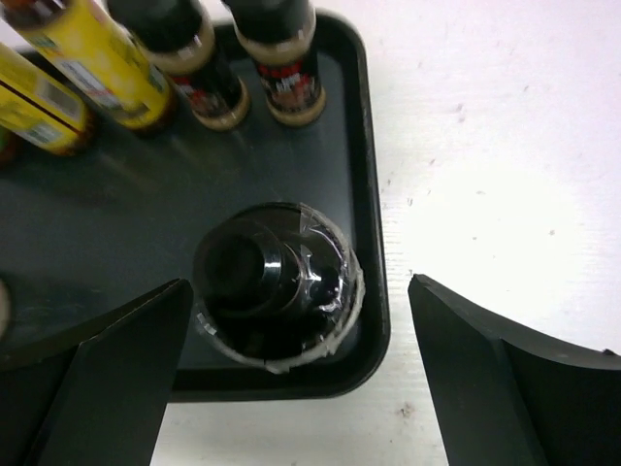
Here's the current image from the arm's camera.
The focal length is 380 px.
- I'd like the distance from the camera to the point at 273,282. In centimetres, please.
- Looks like 10.6cm.
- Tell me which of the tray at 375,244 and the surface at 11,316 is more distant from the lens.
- The surface at 11,316 is further away.
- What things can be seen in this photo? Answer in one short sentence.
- A dark tray holding several bottles sits on a pale surface, with two black gripper fingers in front.
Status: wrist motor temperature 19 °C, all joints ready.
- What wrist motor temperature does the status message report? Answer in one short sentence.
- The wrist motor temperature is 19 °C.
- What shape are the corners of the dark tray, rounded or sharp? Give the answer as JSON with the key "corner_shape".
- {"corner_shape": "rounded"}
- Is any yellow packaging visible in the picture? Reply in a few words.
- Yes, there is.
